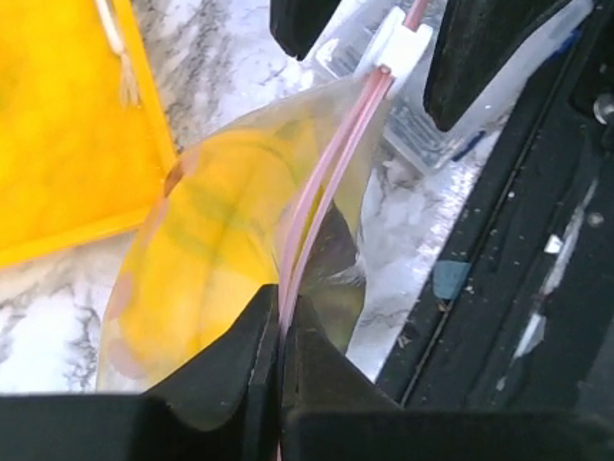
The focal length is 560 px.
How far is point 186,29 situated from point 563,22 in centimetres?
31.1

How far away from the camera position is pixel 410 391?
448 mm

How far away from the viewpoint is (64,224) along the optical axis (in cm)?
44.2

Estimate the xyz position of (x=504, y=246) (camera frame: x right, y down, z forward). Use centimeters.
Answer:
(16.6, 1.3, 46.8)

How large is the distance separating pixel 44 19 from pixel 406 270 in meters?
0.363

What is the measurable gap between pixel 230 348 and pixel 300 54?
0.078 meters

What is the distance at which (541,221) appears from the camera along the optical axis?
0.472 meters

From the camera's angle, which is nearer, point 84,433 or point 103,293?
point 84,433

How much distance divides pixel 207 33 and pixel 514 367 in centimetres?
37.6

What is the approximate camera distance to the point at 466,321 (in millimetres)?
458

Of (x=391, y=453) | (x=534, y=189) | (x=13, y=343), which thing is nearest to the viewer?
(x=391, y=453)

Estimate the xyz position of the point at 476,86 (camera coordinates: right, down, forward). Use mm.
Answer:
(36, -31, 119)

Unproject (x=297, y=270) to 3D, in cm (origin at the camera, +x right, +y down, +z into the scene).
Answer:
(-0.2, 0.9, 12.5)

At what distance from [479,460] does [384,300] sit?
0.428 meters

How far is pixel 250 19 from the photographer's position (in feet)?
1.564

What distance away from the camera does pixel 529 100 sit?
486 millimetres

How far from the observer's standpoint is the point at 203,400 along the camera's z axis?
0.078 m

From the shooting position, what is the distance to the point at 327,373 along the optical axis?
0.295 feet

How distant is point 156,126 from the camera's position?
39.5 centimetres

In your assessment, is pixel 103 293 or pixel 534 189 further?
pixel 534 189

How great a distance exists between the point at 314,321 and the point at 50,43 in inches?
17.19

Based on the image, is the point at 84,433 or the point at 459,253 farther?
the point at 459,253

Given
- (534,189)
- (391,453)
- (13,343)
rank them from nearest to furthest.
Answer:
(391,453) < (13,343) < (534,189)
